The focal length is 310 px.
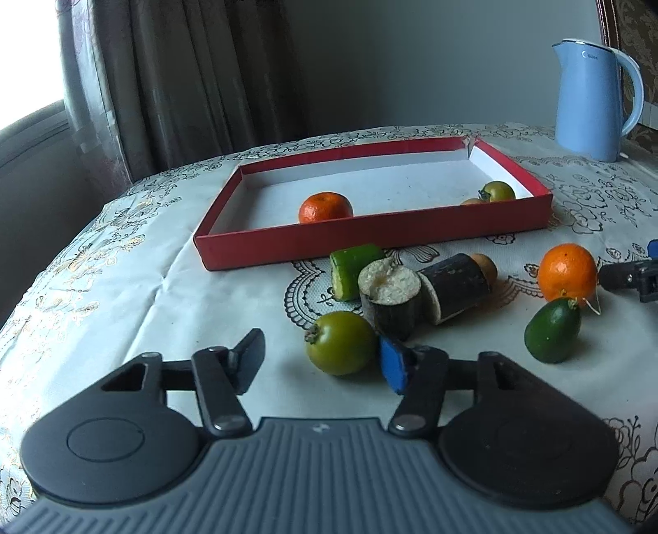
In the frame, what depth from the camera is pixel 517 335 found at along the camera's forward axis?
0.151 meters

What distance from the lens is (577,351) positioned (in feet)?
0.420

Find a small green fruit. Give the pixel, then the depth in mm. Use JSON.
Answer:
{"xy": [553, 331], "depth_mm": 120}

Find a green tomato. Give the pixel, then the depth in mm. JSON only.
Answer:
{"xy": [499, 190], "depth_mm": 236}

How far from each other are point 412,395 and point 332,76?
4.211 ft

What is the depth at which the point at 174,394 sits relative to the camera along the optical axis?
0.152 meters

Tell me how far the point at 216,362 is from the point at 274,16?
136.4 cm

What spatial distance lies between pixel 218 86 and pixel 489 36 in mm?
978

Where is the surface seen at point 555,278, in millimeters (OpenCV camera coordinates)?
(141, 11, 145)

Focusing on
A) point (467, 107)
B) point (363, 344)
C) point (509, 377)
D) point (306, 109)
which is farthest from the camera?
point (306, 109)

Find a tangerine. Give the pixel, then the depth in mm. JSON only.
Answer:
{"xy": [326, 207], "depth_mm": 239}

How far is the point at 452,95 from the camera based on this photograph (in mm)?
965

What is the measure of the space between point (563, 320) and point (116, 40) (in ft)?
2.847

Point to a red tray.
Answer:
(370, 242)

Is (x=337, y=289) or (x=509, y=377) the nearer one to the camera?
(x=509, y=377)

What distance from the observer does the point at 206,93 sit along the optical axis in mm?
748

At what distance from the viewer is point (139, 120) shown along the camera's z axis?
585 mm

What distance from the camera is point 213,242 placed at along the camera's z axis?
229 millimetres

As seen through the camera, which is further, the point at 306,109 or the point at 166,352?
the point at 306,109

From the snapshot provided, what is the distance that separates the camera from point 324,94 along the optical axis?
114.6 centimetres

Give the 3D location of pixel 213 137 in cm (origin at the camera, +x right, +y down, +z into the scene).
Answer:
(-31.2, -36.0, 80.3)
